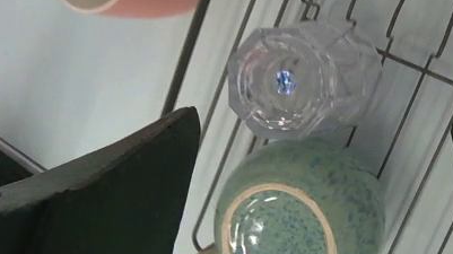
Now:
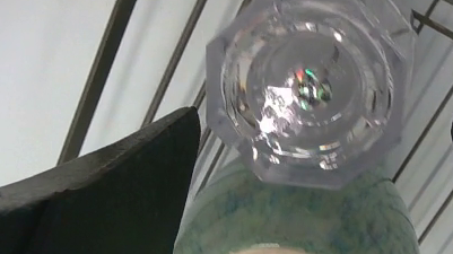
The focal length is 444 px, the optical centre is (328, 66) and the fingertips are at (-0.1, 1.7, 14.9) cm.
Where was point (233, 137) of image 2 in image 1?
[244, 112]
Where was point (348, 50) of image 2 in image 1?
[303, 59]
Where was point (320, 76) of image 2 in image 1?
[289, 74]
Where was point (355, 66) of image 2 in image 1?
[306, 67]
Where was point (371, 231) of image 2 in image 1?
[330, 177]
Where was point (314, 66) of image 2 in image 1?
[286, 70]
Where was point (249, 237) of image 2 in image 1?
[256, 178]
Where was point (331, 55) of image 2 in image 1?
[294, 63]
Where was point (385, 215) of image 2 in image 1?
[344, 170]
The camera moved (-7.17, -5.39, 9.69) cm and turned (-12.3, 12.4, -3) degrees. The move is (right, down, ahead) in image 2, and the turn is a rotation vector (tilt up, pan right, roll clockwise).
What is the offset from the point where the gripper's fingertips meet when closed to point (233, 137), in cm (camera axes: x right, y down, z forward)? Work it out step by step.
In image 1: (244, 112)
Lens distortion: small
With the camera's turn undone = (244, 112) rotated by (12.3, -12.4, 3) degrees = (138, 8)
Shift in y = 8 - 137 = -129 px
Pixels from centre = 8 - 66 = -58 px
Depth = (focal length × move down - pixels from centre × move ahead) / shift = (444 × (-5.39) - (-58) × 9.69) / (-129) = (-2393.16 - (-562.02)) / (-129) = -1831.14 / (-129) = 14.2 cm
Right of the camera = (x - centre x) × depth / focal length = (233 - 328) × 14.2 / 444 = -3.0 cm
Down from the camera = (y - centre y) × depth / focal length = (137 - 66) × 14.2 / 444 = 2.3 cm
Offset = (right, down, depth) - fingertips = (-3.0, 2.3, 14.2) - (-0.1, 1.7, 14.9) = (-2.9, 0.6, -0.7) cm
Would the fingertips close on that exact spot? maybe
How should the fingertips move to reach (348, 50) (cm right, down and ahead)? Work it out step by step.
In image 1: (303, 59)
Lens distortion: small
With the camera's turn undone = (303, 59) rotated by (12.3, -12.4, 3) degrees = (204, -45)
Shift in x = 204 - 348 = -144 px
Pixels from centre = 204 - 328 = -124 px
Depth = (focal length × move right - pixels from centre × move ahead) / shift = (444 × (-7.17) - (-124) × 9.69) / (-144) = (-3183.48 - (-1201.56)) / (-144) = -1981.92 / (-144) = 13.8 cm
Right of the camera = (x - centre x) × depth / focal length = (348 - 328) × 13.8 / 444 = 0.6 cm
Down from the camera = (y - centre y) × depth / focal length = (50 - 66) × 13.8 / 444 = -0.5 cm
Offset = (right, down, depth) - fingertips = (0.6, -0.5, 13.8) - (-0.1, 1.7, 14.9) = (0.7, -2.2, -1.1) cm
Would the fingertips close on that exact spot? no
